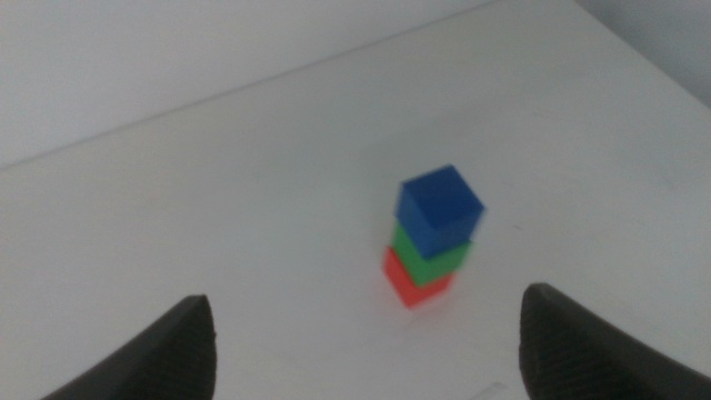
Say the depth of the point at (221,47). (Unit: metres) 0.608 m
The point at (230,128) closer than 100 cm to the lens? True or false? true
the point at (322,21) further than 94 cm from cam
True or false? false
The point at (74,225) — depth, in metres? 0.561 m
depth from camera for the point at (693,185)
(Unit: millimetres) 606 mm
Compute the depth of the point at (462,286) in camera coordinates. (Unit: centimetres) 52.8 cm
